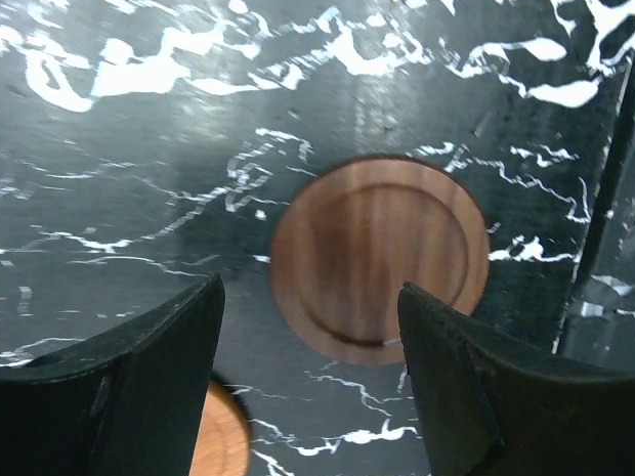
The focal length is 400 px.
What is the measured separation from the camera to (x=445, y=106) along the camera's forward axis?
0.149 meters

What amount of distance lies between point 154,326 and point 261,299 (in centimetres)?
7.2

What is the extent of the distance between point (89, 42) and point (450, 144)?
132 millimetres

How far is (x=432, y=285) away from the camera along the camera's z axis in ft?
0.549

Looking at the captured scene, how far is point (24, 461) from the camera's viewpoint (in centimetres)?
5.4

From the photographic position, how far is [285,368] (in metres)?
0.178

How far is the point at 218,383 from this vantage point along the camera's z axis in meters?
0.177

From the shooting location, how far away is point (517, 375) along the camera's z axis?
2.53 inches

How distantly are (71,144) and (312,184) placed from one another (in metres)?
0.088

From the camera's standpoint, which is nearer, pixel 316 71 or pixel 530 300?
pixel 316 71

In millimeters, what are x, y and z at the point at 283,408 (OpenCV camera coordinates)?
(-16, 79, 185)

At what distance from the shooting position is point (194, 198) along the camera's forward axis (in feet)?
0.495

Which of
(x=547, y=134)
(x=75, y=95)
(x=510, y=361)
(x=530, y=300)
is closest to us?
(x=510, y=361)

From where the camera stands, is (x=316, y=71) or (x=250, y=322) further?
(x=250, y=322)

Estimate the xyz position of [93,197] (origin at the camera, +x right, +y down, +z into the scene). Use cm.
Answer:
(-8.3, -1.5, 14.7)

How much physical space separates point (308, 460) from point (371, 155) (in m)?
0.150

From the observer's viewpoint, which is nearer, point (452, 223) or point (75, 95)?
point (75, 95)

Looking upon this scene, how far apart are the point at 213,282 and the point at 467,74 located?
0.391ft

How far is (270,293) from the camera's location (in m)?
0.166

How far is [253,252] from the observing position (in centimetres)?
16.0

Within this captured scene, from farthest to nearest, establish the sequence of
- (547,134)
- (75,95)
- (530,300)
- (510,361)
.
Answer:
1. (530,300)
2. (547,134)
3. (75,95)
4. (510,361)

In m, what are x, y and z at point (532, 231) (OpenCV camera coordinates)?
(0.090, -0.003, 0.169)

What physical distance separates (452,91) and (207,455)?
18.6cm
